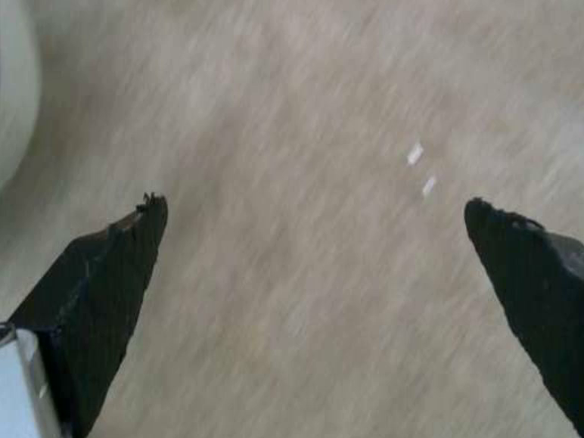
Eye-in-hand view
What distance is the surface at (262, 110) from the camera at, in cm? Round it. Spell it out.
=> thirty-one centimetres
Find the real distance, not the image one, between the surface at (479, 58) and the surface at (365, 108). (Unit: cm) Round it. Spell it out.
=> eleven centimetres
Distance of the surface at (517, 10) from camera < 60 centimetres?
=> yes
